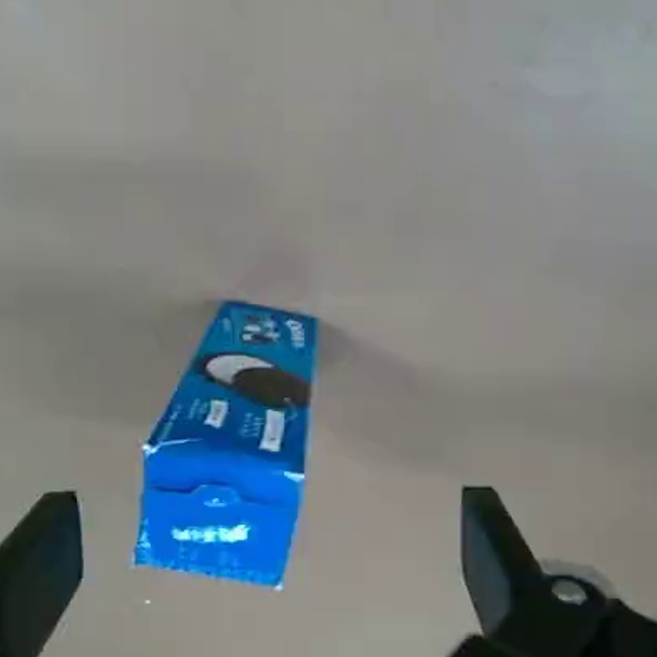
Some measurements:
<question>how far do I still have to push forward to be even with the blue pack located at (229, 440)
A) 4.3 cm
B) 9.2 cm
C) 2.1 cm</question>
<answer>B</answer>
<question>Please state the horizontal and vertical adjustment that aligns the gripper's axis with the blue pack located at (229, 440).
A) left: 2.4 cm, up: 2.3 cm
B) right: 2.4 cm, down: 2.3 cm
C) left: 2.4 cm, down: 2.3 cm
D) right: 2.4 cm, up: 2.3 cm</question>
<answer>C</answer>
